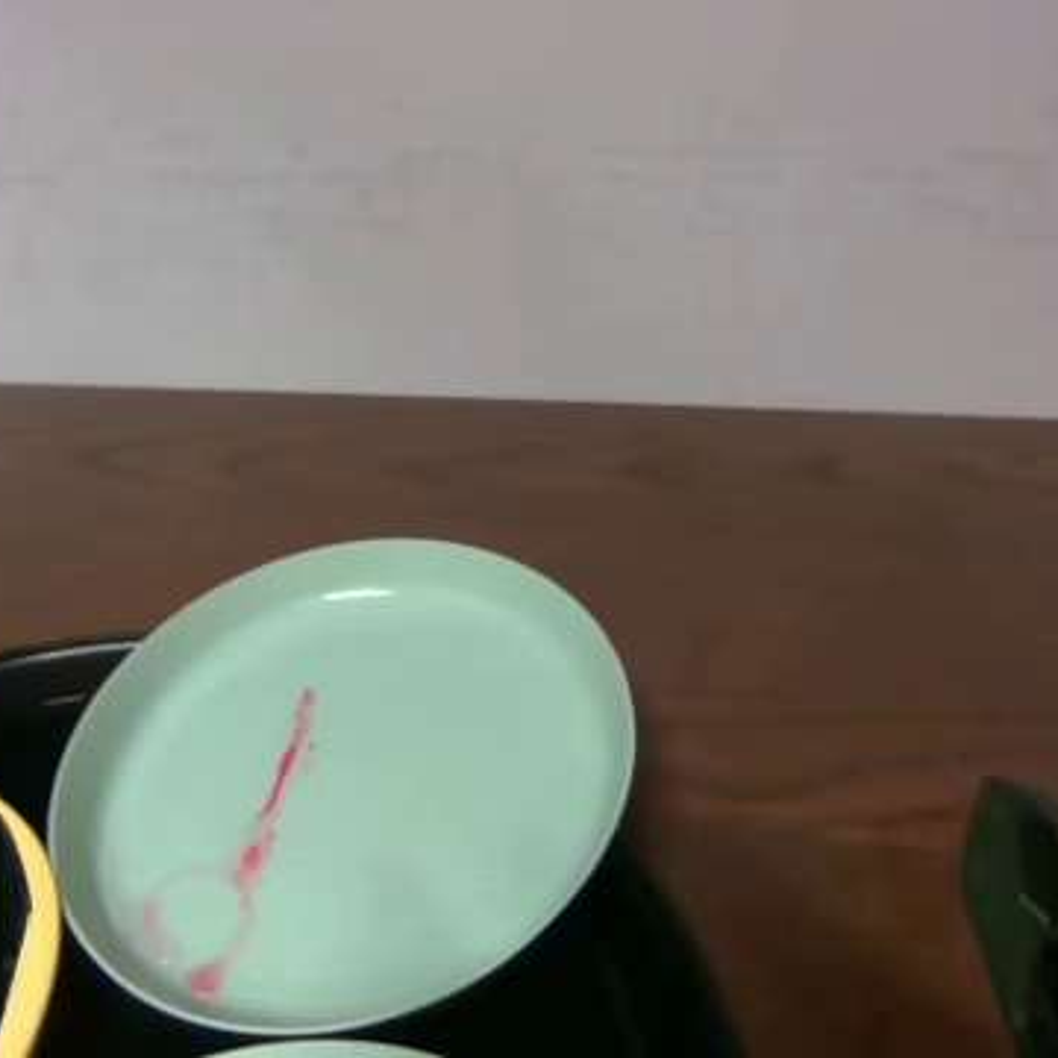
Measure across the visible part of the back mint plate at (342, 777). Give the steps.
True size ~ 17.8 cm
Opposite edges: (63, 879), (626, 691)
Apparent size = sqrt((626 - 63)**2 + (879 - 691)**2) = 594 px
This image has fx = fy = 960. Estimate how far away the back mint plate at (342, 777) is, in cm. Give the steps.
Depth = focal length * true size / apparent size = 960 * 17.8 / 594 = 28.8 cm
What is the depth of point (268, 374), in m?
0.637
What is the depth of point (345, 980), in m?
0.257
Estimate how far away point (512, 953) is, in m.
0.239
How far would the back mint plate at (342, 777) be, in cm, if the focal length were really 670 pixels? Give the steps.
Depth = focal length * true size / apparent size = 670 * 17.8 / 594 = 20.1 cm
